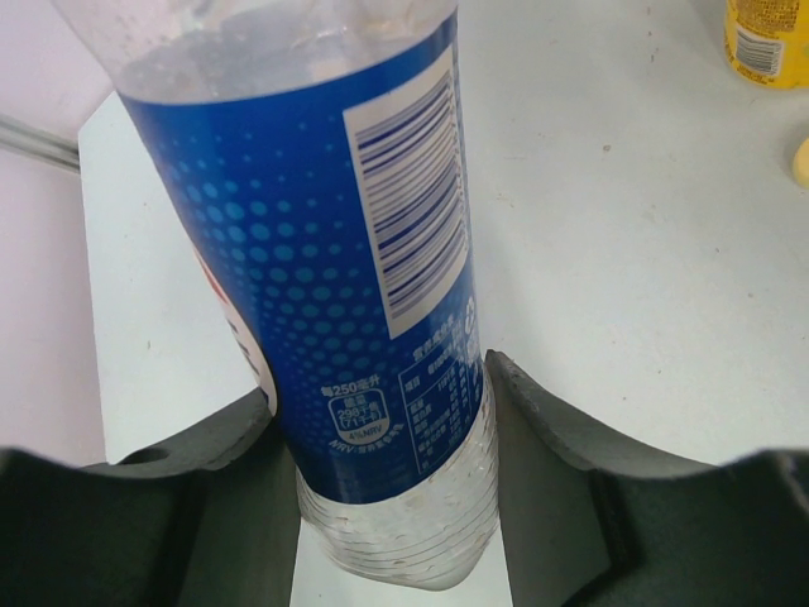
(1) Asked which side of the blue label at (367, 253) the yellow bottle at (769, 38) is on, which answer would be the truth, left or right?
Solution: Right
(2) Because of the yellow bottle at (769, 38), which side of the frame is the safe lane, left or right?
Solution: Left
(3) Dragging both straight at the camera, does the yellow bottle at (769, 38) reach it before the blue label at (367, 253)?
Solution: No
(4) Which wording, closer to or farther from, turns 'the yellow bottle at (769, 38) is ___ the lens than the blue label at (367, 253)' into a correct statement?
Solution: Farther from
